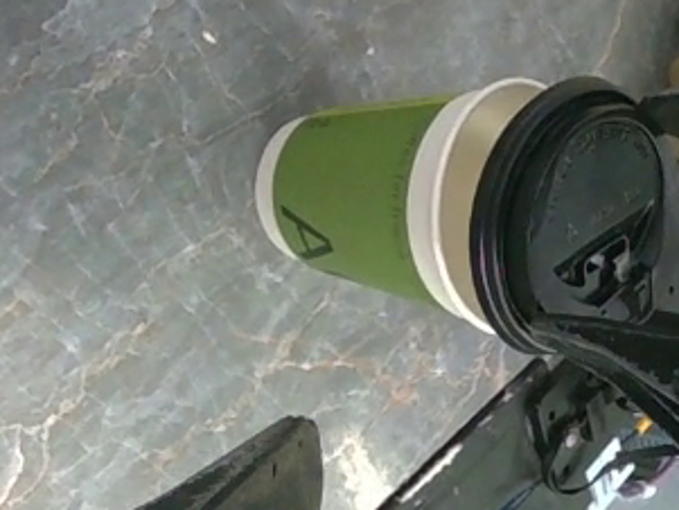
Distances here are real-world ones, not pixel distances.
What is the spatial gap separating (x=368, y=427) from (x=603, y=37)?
262 mm

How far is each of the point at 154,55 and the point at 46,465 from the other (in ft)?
0.48

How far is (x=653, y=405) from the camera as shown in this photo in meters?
0.28

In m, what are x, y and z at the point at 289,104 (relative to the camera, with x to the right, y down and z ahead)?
(-0.017, -0.059, 0.406)

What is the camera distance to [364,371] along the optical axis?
0.45m

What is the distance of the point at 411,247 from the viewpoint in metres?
0.32

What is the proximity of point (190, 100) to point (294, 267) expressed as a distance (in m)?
0.08

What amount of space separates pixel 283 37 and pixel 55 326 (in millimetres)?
140

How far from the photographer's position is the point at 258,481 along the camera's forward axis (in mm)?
120

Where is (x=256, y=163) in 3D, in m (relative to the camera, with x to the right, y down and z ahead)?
(-0.030, -0.035, 0.398)

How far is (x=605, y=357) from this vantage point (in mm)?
260

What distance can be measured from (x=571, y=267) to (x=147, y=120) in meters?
0.16

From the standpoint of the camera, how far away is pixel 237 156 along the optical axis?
0.39 m

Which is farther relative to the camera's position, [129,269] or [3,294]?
[129,269]

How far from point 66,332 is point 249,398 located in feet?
0.27

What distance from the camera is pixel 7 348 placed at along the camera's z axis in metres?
0.34

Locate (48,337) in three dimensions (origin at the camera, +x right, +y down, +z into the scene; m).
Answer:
(-0.093, 0.028, 0.351)

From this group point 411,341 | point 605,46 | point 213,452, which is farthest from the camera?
point 605,46

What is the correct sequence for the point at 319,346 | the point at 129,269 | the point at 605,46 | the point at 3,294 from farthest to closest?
the point at 605,46, the point at 319,346, the point at 129,269, the point at 3,294

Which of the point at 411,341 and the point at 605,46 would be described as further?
the point at 605,46

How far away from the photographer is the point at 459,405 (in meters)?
0.49

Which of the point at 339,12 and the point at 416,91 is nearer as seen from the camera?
the point at 339,12

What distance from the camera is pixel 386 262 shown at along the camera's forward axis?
34.3cm
